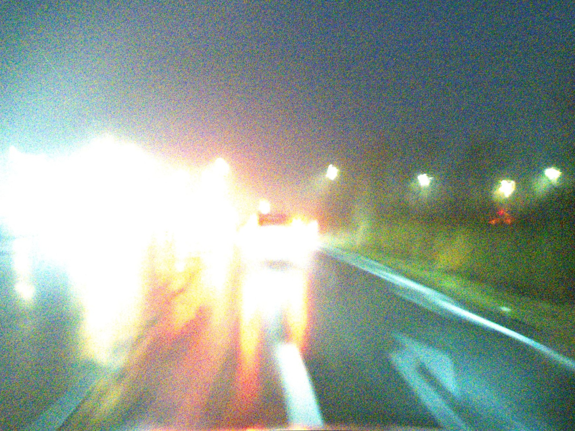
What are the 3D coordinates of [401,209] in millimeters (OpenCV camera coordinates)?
(5374, -242, 27005)

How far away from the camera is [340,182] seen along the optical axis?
4091cm

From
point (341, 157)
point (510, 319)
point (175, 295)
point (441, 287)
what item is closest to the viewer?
point (510, 319)

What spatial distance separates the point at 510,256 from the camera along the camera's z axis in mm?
16075

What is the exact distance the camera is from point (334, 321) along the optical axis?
810 centimetres

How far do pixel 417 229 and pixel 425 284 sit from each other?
43.7ft

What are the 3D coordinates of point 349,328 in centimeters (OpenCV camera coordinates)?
(82, 141, 757)

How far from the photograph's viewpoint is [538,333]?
719cm

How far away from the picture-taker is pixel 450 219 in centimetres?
2048

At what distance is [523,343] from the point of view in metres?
7.03

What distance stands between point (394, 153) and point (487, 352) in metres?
25.5

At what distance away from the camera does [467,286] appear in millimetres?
12113

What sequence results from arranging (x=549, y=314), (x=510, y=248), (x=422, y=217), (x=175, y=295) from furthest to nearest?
(x=422, y=217) > (x=510, y=248) > (x=175, y=295) > (x=549, y=314)

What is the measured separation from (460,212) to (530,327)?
12512 mm

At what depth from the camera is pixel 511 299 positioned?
34.8 feet

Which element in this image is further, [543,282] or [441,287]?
[543,282]

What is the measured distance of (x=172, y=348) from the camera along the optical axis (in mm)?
6782

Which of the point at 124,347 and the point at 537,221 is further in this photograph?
the point at 537,221

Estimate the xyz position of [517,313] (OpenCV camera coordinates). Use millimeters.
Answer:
(3639, 1477, 9047)

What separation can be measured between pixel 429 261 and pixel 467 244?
1472 mm

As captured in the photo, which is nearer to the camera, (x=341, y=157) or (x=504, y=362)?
(x=504, y=362)

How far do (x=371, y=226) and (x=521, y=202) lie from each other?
15.3 metres

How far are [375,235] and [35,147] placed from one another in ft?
59.6
